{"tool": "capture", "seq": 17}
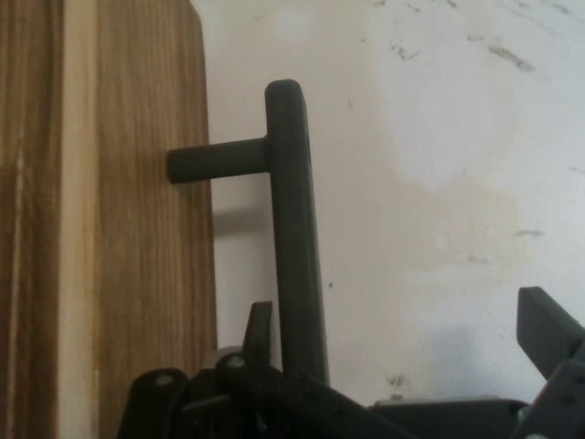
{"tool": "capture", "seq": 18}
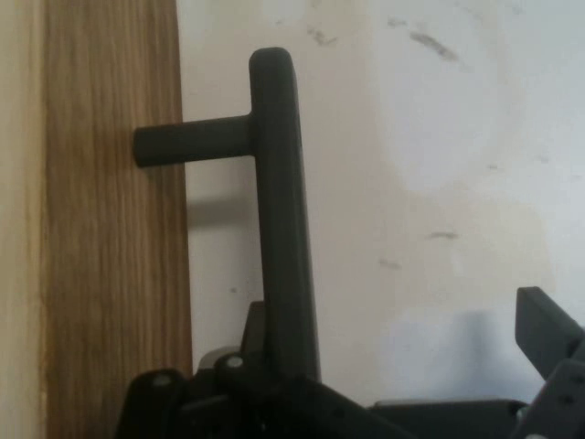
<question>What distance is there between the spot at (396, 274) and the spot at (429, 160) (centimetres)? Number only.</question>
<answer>5</answer>
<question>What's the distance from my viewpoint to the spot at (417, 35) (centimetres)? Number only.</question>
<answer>26</answer>
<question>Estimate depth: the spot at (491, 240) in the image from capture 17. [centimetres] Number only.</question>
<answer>26</answer>
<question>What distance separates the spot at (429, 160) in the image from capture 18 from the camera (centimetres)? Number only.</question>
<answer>25</answer>
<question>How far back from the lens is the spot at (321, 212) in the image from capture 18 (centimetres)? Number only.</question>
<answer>25</answer>
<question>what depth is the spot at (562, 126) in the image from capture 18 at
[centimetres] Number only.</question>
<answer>25</answer>
